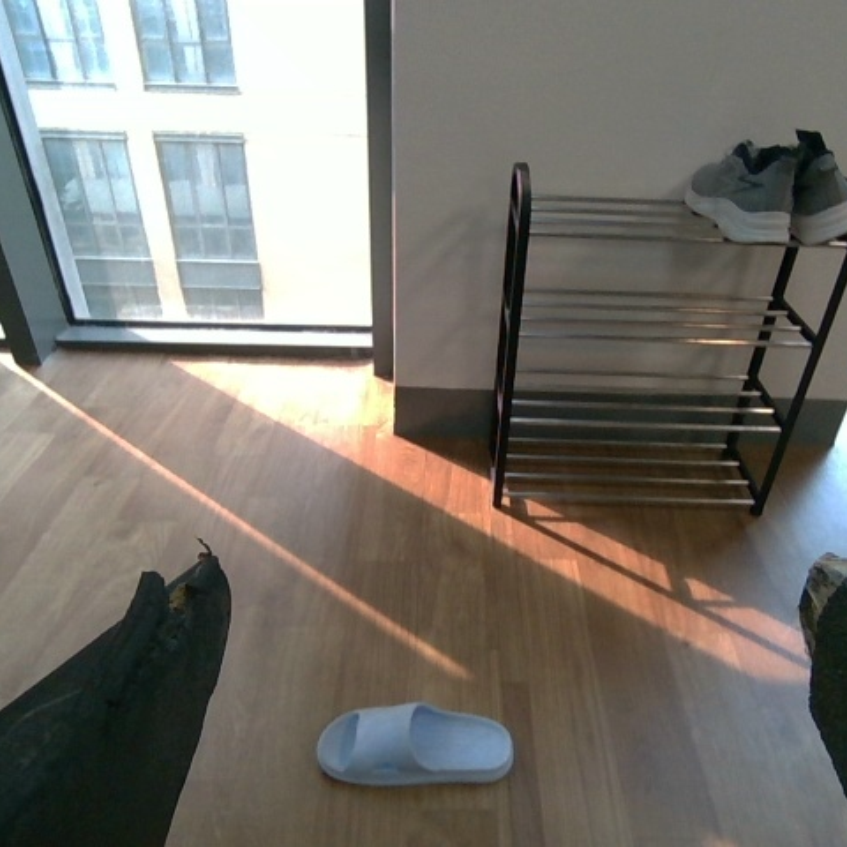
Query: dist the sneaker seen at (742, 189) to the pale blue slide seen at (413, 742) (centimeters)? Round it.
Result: 80cm
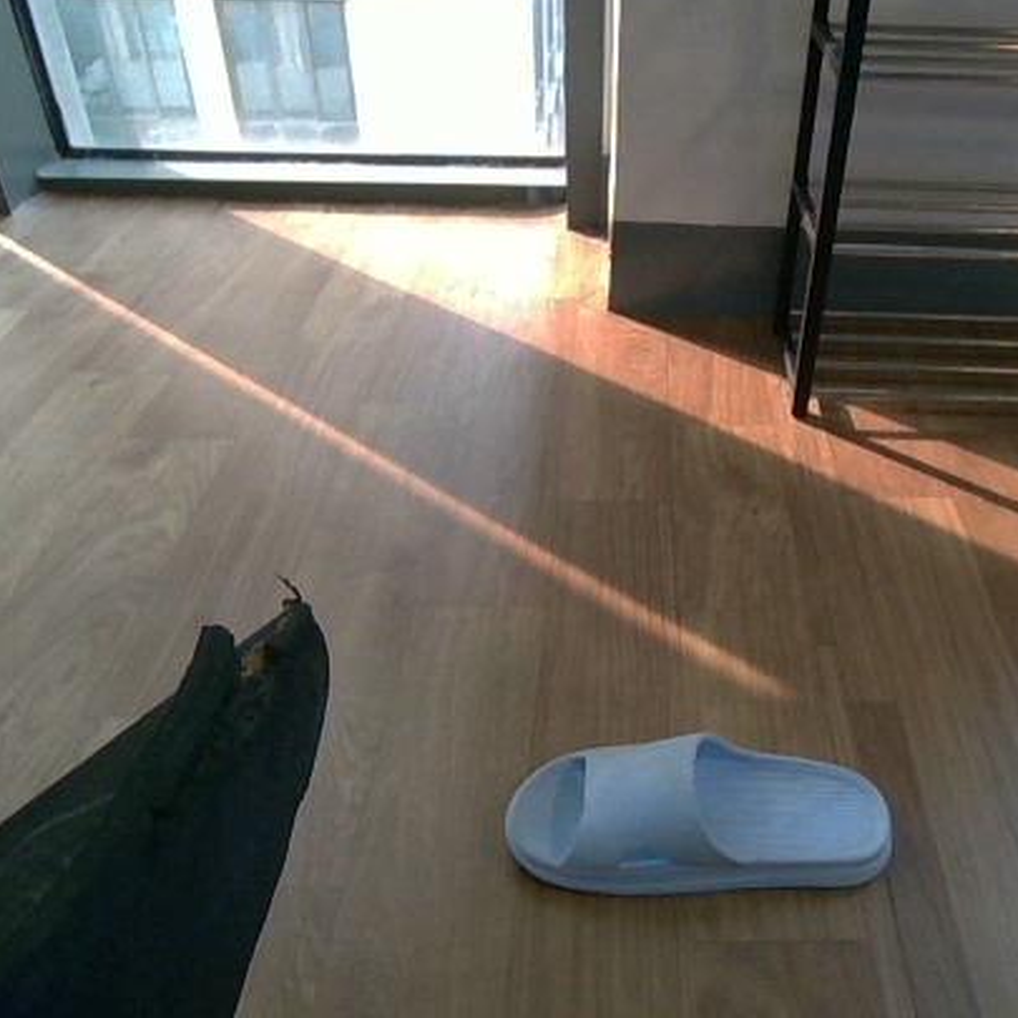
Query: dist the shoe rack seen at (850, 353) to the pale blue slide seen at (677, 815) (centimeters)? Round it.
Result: 68cm
